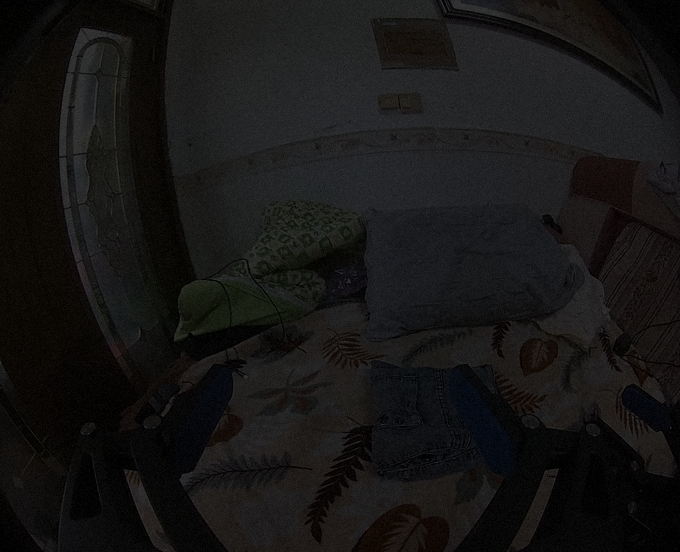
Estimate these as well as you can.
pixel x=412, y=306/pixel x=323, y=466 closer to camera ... pixel x=323, y=466
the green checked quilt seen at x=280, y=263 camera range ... 0.72 m
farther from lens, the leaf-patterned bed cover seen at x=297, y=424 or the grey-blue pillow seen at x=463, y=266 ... the grey-blue pillow
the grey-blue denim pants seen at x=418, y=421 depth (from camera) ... 0.35 m
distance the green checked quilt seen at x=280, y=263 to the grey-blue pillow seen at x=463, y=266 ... 0.50 m
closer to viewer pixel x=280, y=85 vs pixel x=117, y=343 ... pixel x=117, y=343
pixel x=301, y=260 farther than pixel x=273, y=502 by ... 0.46 m
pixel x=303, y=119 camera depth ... 0.89 m
